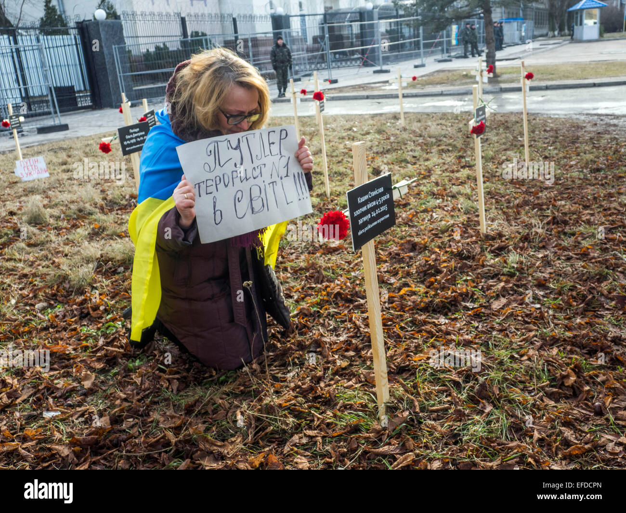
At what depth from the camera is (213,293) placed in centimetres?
281

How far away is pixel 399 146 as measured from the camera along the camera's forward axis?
340 inches

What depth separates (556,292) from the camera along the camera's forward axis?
3.56 meters

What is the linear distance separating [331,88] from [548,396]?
1761 centimetres

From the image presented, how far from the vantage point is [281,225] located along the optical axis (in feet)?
10.3

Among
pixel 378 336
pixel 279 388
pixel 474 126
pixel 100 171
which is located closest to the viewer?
pixel 378 336

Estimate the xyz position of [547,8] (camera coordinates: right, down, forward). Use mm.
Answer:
(22486, -23757, 49062)

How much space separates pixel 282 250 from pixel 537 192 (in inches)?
118

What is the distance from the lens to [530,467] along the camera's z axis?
2.13m

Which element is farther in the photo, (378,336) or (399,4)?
(399,4)

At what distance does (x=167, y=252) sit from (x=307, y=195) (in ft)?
2.69

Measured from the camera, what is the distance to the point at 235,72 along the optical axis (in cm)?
259

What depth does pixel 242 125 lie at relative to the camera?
272 centimetres

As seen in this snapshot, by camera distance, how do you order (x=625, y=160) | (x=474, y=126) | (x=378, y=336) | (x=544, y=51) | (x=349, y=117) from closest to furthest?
(x=378, y=336) < (x=474, y=126) < (x=625, y=160) < (x=349, y=117) < (x=544, y=51)

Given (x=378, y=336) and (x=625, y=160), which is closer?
(x=378, y=336)

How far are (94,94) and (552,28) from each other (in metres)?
40.8

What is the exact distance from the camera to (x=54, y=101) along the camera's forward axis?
1662 centimetres

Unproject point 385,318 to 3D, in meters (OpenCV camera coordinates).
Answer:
(0.49, 0.42, 3.43)

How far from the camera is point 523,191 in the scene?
5.84 m

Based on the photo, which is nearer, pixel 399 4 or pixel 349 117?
pixel 349 117

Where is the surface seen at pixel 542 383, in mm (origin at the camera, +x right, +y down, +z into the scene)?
(1186, 655, 2643)

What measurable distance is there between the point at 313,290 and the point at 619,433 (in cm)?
225

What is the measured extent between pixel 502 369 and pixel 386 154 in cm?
582
